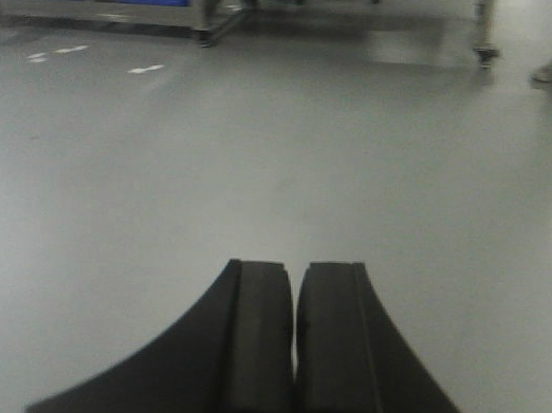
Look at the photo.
Is pixel column 198, row 167 more in the foreground than pixel column 352, row 350? No
Which one is deeper in the image, pixel column 216, row 113 or pixel column 301, row 289? Pixel column 216, row 113
Depth estimate for pixel column 250, row 286, please. Roughly is fine. 11 centimeters
How far is pixel column 365, row 125 from me, looking through this camera? Roughly is fine. 208 centimeters
